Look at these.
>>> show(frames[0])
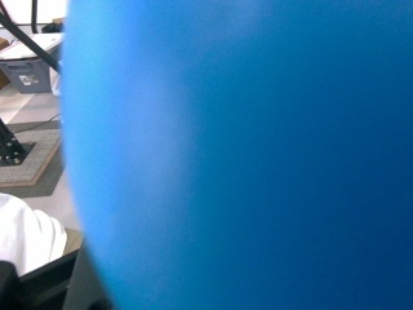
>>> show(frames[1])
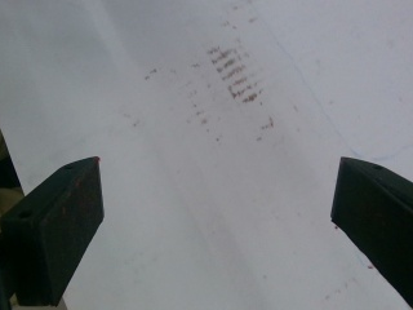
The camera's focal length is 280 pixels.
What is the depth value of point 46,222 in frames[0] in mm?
411
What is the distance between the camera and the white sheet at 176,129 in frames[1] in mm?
278
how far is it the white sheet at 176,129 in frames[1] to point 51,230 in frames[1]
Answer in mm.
219
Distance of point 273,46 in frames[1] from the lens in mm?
309
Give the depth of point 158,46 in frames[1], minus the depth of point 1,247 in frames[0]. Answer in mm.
-54
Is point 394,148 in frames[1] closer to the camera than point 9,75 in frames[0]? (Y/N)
Y.
